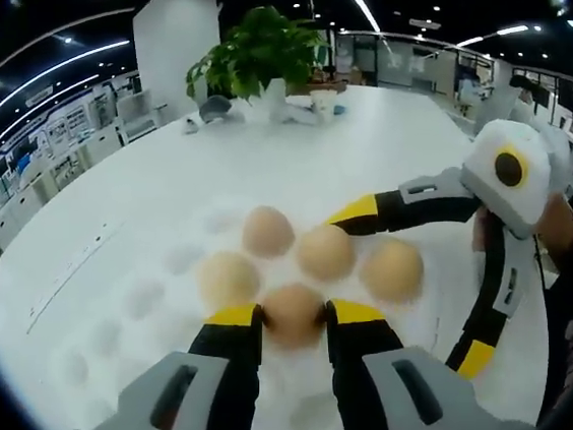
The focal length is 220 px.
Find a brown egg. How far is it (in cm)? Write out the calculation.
Position in the image: (267, 235)
Edge pixels: (260, 257), (276, 209)
Size in the image = √((276 − 260)² + (257 − 209)²) = 51 px
Real size ≈ 3.9 cm
Depth = focal length × real size / size in the image = 220 × 3.9 / 51 = 16.8 cm
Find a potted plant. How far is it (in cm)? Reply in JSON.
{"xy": [265, 54], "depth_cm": 41.2}
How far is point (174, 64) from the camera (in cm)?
220.5
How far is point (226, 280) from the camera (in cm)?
13.0
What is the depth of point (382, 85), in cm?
496.3
